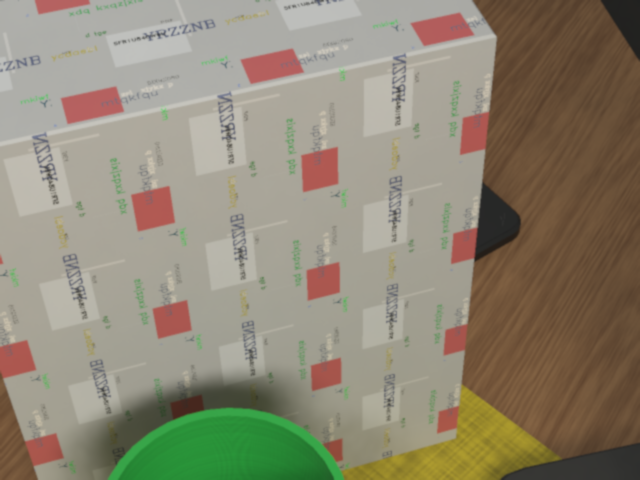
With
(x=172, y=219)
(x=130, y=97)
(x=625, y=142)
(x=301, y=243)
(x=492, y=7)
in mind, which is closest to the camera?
(x=130, y=97)

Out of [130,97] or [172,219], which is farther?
[172,219]

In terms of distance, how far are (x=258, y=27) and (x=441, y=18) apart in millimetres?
54

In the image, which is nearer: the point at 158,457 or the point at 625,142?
the point at 158,457

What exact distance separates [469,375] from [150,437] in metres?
0.182

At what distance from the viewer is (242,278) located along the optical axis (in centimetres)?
40.5

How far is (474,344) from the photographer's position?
0.552 meters

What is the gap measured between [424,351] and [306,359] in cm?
4.8

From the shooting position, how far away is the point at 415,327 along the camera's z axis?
17.85 inches

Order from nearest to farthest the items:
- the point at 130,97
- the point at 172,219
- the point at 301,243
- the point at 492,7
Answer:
1. the point at 130,97
2. the point at 172,219
3. the point at 301,243
4. the point at 492,7

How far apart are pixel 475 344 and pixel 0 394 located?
20.8cm

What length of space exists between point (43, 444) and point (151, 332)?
6.3 cm

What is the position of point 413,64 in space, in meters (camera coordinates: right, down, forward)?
(0.027, -0.051, 0.362)

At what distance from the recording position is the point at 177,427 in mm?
406

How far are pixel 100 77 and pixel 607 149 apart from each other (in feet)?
1.147

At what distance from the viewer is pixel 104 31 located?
36.9cm

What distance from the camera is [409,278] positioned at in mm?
432

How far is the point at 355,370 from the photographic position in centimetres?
46.1

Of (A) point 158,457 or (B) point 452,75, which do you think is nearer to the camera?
(B) point 452,75

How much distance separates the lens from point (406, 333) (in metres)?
0.454

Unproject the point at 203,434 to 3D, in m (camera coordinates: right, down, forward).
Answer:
(-0.039, 0.064, 0.414)

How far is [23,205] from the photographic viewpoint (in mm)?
355

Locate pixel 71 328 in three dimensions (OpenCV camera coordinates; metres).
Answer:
(-0.079, 0.028, 0.397)
